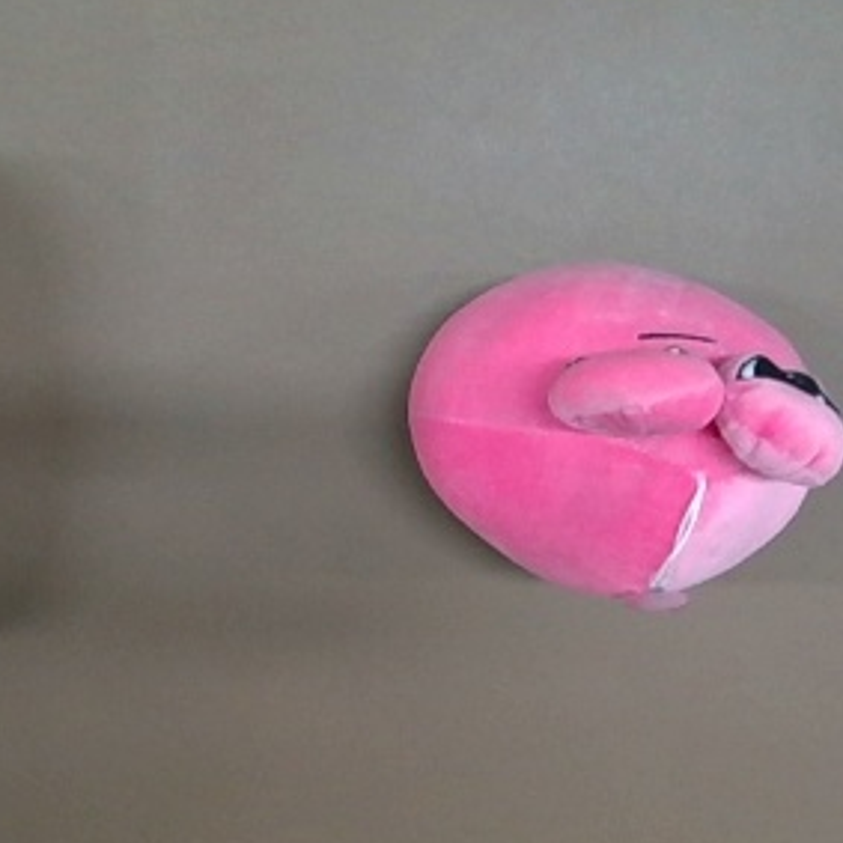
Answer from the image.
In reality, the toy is 160 mm wide.
